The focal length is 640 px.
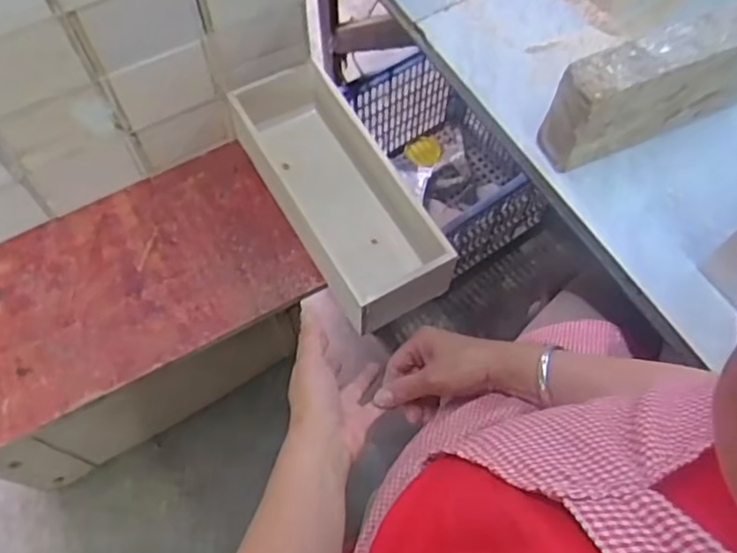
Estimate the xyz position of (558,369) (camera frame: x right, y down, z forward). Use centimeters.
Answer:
(15.8, 7.7, 52.9)

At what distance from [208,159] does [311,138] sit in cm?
14.1

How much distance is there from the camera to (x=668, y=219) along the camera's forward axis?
573 mm

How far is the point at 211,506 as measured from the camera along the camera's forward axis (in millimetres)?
1136

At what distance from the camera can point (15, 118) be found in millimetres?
688

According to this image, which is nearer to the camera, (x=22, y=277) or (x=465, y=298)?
(x=22, y=277)

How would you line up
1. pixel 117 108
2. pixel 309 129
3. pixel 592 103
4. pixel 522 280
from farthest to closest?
pixel 522 280, pixel 309 129, pixel 117 108, pixel 592 103

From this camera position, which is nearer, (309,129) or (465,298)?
(309,129)

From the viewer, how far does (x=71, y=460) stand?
3.464ft

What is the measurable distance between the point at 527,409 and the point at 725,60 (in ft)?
1.09

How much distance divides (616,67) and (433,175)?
868mm

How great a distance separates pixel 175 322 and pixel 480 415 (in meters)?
0.40

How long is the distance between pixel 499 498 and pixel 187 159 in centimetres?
74.7

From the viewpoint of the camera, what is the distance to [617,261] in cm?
55.6

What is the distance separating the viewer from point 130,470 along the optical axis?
3.684 ft

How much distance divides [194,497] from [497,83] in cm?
87.9

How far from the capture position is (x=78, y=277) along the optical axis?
80.1 cm

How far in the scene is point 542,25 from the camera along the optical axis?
0.67 meters

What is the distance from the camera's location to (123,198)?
0.85m

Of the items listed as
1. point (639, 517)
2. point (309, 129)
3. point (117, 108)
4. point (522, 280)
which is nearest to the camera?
point (639, 517)

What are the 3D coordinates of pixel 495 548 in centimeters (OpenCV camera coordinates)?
(4.0, 8.5, 19.9)

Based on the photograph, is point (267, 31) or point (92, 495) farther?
point (92, 495)

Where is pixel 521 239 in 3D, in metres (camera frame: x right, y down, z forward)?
(0.317, -0.076, 1.329)
